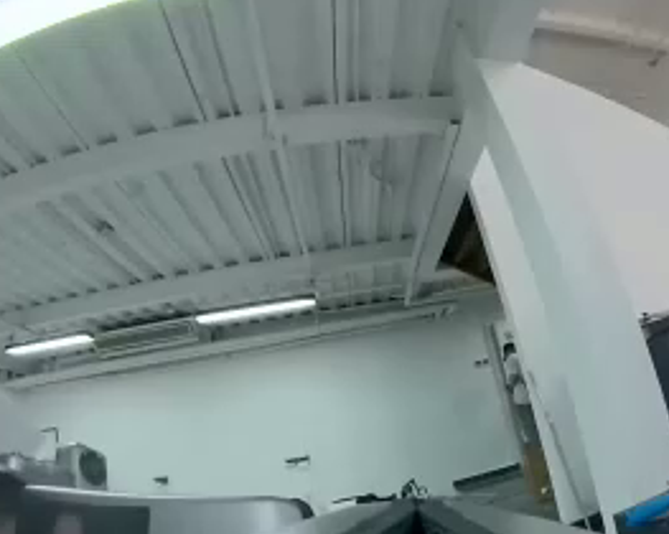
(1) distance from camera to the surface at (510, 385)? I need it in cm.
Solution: 423.9 cm
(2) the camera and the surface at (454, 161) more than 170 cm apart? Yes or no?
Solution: yes
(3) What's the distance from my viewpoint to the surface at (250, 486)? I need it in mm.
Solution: 4340 mm
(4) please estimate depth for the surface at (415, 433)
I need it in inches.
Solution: 172.6 in
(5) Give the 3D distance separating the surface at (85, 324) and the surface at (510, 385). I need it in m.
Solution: 5.240 m
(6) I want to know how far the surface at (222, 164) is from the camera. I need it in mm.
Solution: 2607 mm
